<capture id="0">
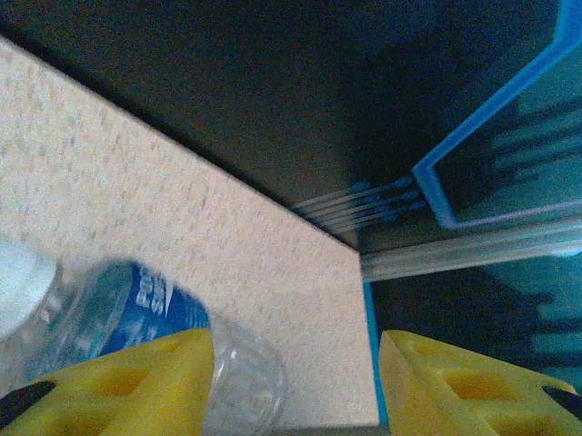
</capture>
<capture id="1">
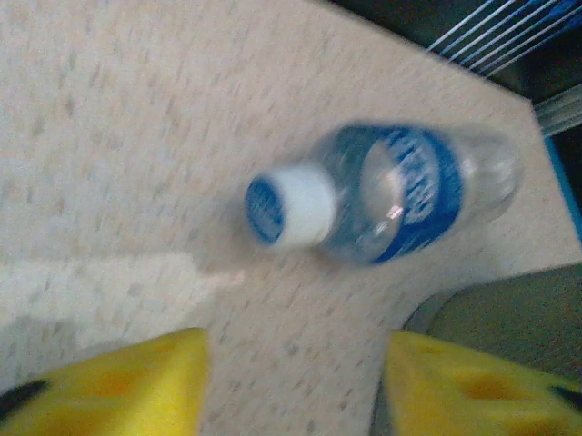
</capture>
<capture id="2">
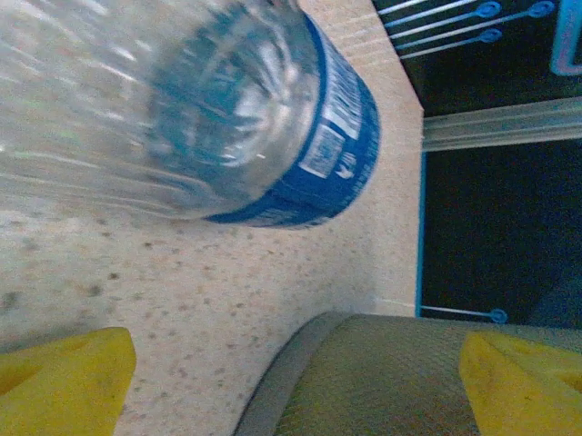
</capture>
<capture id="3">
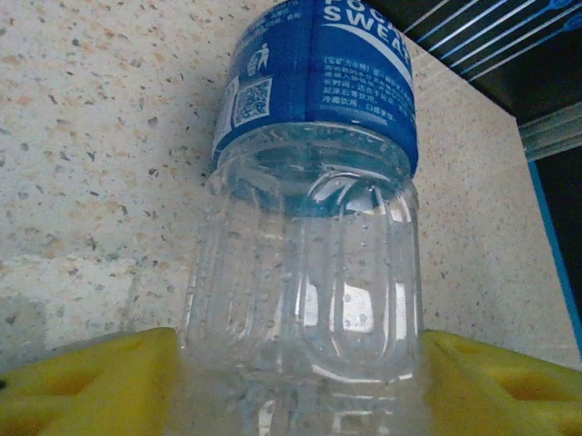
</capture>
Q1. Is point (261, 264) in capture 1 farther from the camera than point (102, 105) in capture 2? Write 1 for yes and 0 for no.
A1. 1

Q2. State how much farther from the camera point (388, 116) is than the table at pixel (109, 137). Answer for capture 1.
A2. 11.7 centimetres

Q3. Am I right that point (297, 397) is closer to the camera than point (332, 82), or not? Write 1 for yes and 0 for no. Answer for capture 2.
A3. 0

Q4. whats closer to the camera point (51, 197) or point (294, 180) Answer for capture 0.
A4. point (51, 197)

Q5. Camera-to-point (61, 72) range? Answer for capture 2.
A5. 9.2 centimetres

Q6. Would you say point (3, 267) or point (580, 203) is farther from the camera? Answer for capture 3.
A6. point (580, 203)

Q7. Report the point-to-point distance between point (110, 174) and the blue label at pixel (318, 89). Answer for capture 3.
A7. 6.6 centimetres

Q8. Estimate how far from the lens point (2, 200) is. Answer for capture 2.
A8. 8.1 centimetres

